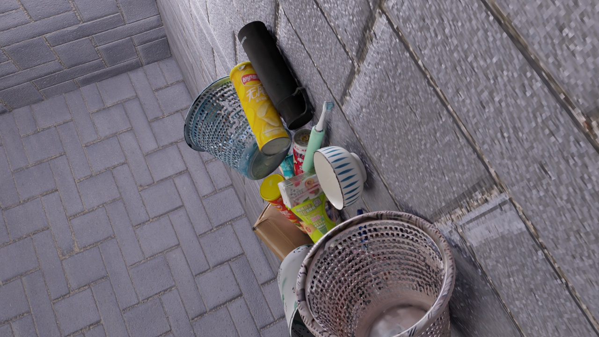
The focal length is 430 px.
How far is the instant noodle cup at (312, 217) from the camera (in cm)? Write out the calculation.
Edge pixels: (286, 205), (315, 242)
Real span parallel to the image plane ≈ 10.9 cm
Span in the image = √((315 - 286)² + (242 - 205)²) = 47 px
Distance = focal length · real span / span in the image = 430 · 10.9 / 47 = 99.7 cm
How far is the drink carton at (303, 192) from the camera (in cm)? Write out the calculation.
Edge pixels: (282, 197), (319, 182)
Real span parallel to the image plane ≈ 8.5 cm
Span in the image = √((319 - 282)² + (197 - 182)²) = 40 px
Distance = focal length · real span / span in the image = 430 · 8.5 / 40 = 91.4 cm
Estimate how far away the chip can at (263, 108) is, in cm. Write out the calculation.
Edge pixels: (238, 64), (280, 153)
Real span parallel to the image plane ≈ 21.6 cm
Span in the image = √((280 - 238)² + (153 - 64)²) = 98 px
Distance = focal length · real span / span in the image = 430 · 21.6 / 98 = 94.8 cm
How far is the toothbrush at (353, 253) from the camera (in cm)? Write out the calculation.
Edge pixels: (324, 249), (390, 252)
Real span parallel to the image plane ≈ 13.6 cm
Span in the image = √((390 - 324)² + (252 - 249)²) = 66 px
Distance = focal length · real span / span in the image = 430 · 13.6 / 66 = 88.6 cm
